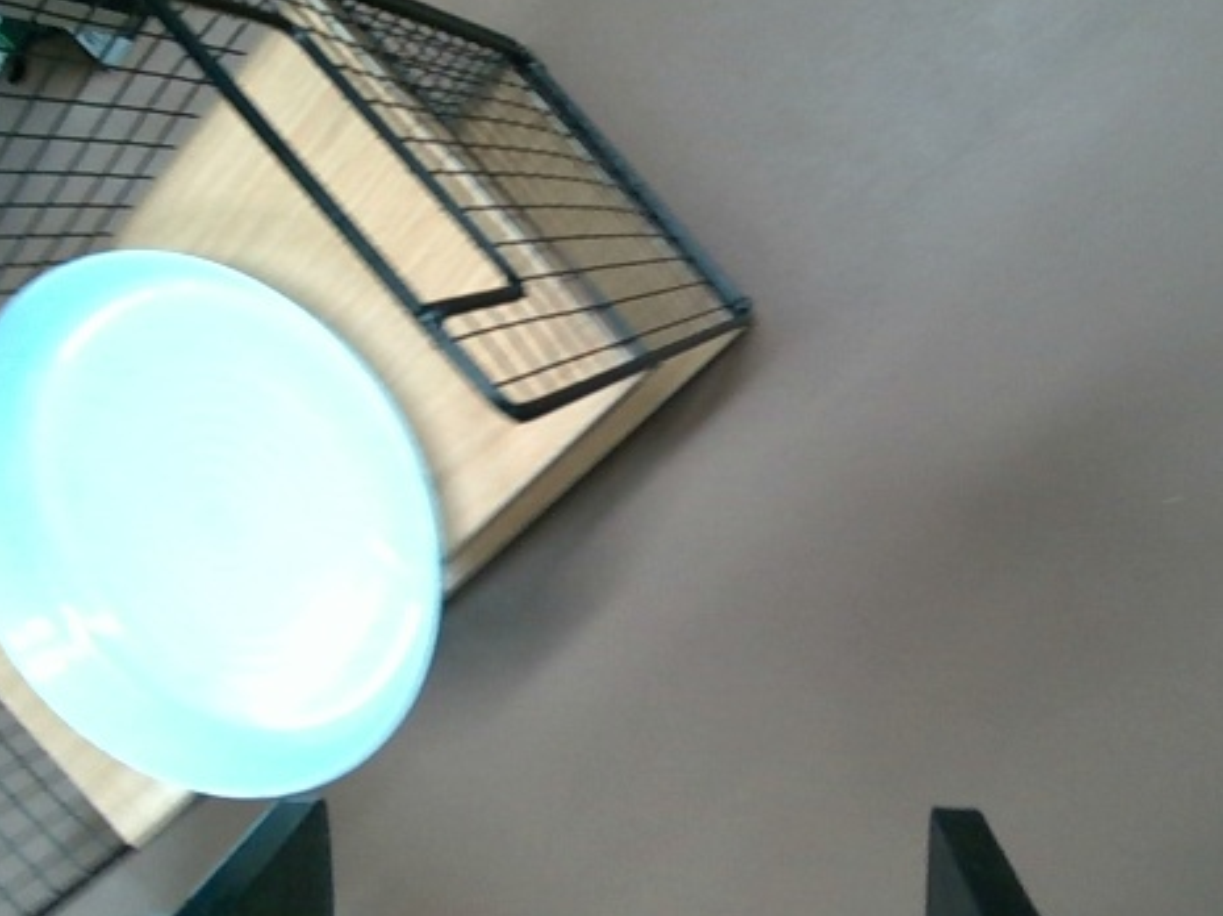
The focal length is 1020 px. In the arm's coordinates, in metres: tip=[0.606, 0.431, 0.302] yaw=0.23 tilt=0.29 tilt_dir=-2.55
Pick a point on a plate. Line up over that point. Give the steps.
Plate: pixel (195, 519)
Going straight down, the gripper lands at: (860, 448)
Gap right in the picture ≈ -0.211 m
Gap up in the picture ≈ 0.000 m
Picture right, in the arm's axes = (cos(yaw), sin(yaw)) = (cos(0.23), sin(0.23)) = (0.974, 0.228)
Picture up, in the arm's axes = (-sin(yaw), cos(yaw)) = (-0.228, 0.974)
Move = gap right · picture right + gap up · picture up = -0.211 · (0.974, 0.228) + 0.000 · (-0.228, 0.974) = (-0.206, -0.048) m
Goal = tip + move = (0.606, 0.431) + (-0.206, -0.048) = (0.400, 0.383) m
Length of the move = √((-0.206)² + (-0.048)²) = 0.212 m
Lined up to begin with (within 0.02 m)? 0.212 ≥ 0.02, so no
